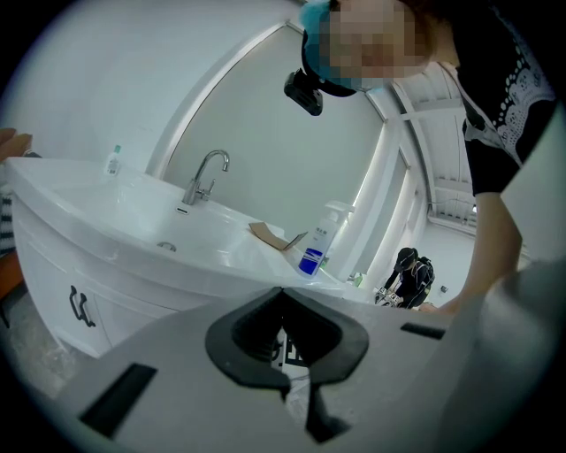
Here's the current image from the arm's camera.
Which is closer: pixel (306,226), pixel (349,272)? -> pixel (306,226)
How far into the scene is pixel (385,218), counting from the camera? -> ~155 cm
100 cm — is pixel (375,255) closer than that to the camera? Yes or no? -> no
How far does the camera sit from pixel (375,119)? -> ~106 cm
What's the straight distance from pixel (349,272) over to pixel (375,119)? -> ~171 cm
Along the viewing direction, how far away is pixel (243,234)? -> ~55 cm
